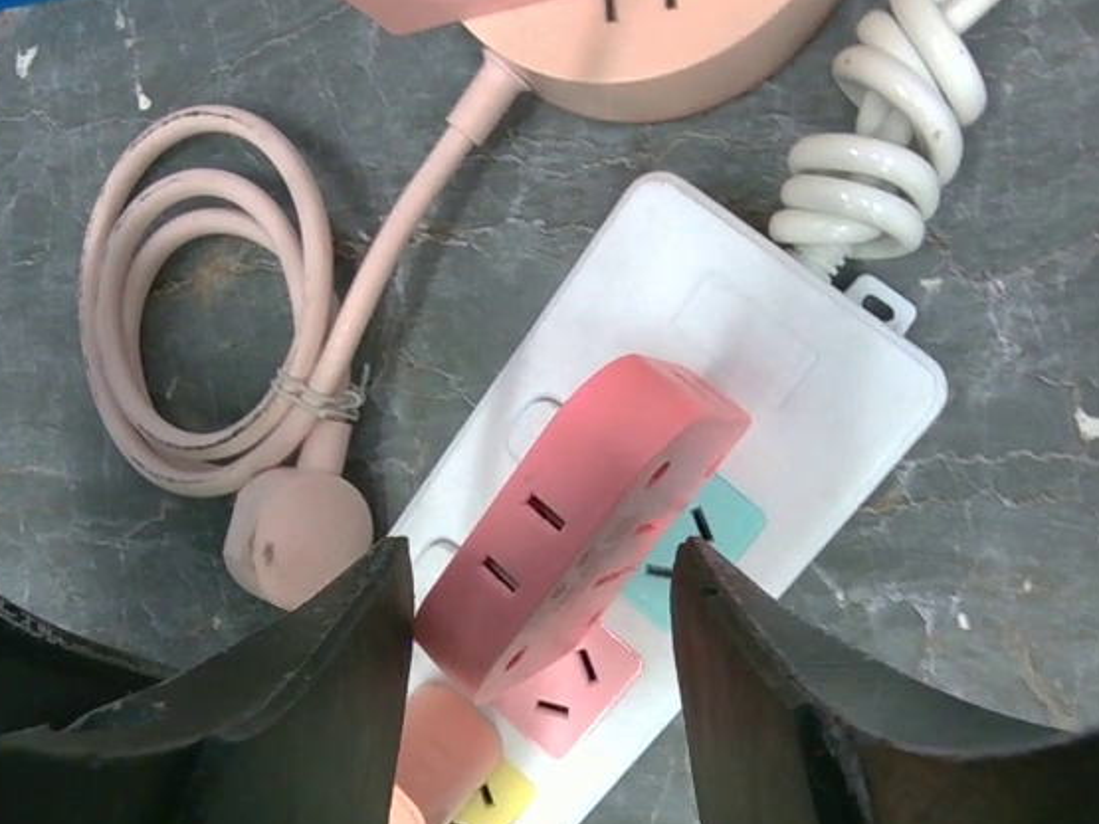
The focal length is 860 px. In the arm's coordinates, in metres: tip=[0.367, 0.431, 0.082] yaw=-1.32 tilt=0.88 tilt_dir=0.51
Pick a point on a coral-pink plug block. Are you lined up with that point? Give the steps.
Coral-pink plug block: at (628, 450)
Spot straight below the gripper: (543, 554)
Offset right in the image ≈ 0.018 m
Offset up in the image ≈ 0.018 m
Image right, in the arm's axes = (cos(yaw), sin(yaw)) = (cos(-1.32), sin(-1.32)) = (0.248, -0.969)
Image up, in the arm's axes = (-sin(yaw), cos(yaw)) = (0.969, 0.248)
Move = offset right * image right + offset up * image up = 0.018 * (0.248, -0.969) + 0.018 * (0.969, 0.248) = (0.022, -0.013) m
Target = tip + move = (0.367, 0.431) + (0.022, -0.013) = (0.389, 0.418) m
Distance to move = sqrt(0.022^2 + (-0.013)^2) = 0.026 m
Lined up (within 0.02 m)? 0.026 >= 0.02, so no
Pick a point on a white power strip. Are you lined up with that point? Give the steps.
White power strip: at (688, 292)
Spot straight below the gripper: (543, 554)
Offset right in the image ≈ 0.020 m
Offset up in the image ≈ 0.050 m
Image right, in the arm's axes = (cos(yaw), sin(yaw)) = (cos(-1.32), sin(-1.32)) = (0.248, -0.969)
Image up, in the arm's axes = (-sin(yaw), cos(yaw)) = (0.969, 0.248)
Move = offset right * image right + offset up * image up = 0.020 * (0.248, -0.969) + 0.050 * (0.969, 0.248) = (0.053, -0.007) m
Target = tip + move = (0.367, 0.431) + (0.053, -0.007) = (0.420, 0.424) m
Distance to move = sqrt(0.053^2 + (-0.007)^2) = 0.053 m
Lined up (within 0.02 m)? 0.053 >= 0.02, so no
